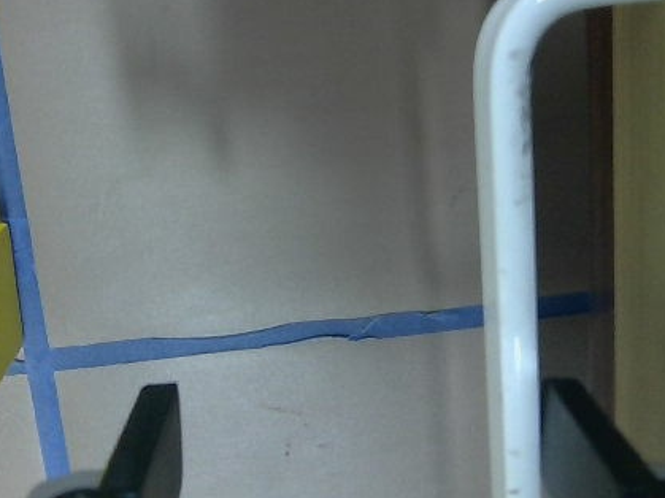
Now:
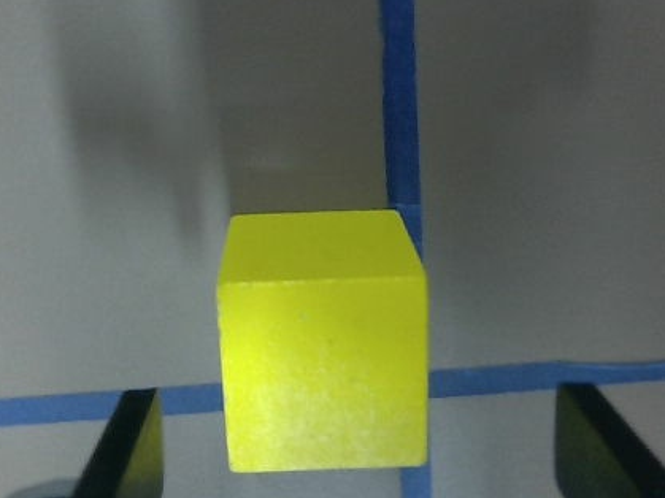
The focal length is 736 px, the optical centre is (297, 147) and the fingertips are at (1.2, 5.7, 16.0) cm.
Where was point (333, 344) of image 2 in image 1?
out of view
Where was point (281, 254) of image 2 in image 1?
out of view
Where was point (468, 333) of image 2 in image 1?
[77, 318]
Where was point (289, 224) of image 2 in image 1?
out of view
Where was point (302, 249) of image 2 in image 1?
out of view
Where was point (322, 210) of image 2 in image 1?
out of view
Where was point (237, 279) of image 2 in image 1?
out of view
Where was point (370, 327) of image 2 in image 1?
out of view
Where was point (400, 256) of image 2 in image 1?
out of view
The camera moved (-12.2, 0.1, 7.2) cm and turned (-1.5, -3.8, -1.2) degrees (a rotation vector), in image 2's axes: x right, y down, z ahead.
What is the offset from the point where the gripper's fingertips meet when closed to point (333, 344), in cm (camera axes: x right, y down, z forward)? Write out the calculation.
In image 1: out of view, so can't triangulate
Estimated depth ~ 17.5 cm
Right of the camera = (x - centre x) * depth / focal length = (333 - 297) * 17.5 / 736 = 0.9 cm
Down from the camera = (y - centre y) * depth / focal length = (344 - 147) * 17.5 / 736 = 4.7 cm
From the fingertips = (right, down, depth) - fingertips = (0.9, 4.7, 17.5) - (1.2, 5.7, 16.0) = (-0.3, -1.0, 1.5) cm
Would the fingertips close on that exact spot? no
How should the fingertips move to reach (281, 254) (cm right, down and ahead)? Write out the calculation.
In image 1: out of view, so can't triangulate
Estimated depth ~ 18.9 cm
Right of the camera = (x - centre x) * depth / focal length = (281 - 297) * 18.9 / 736 = -0.4 cm
Down from the camera = (y - centre y) * depth / focal length = (254 - 147) * 18.9 / 736 = 2.7 cm
From the fingertips = (right, down, depth) - fingertips = (-0.4, 2.7, 18.9) - (1.2, 5.7, 16.0) = (-1.6, -3.0, 2.9) cm
Would the fingertips close on that exact spot? no
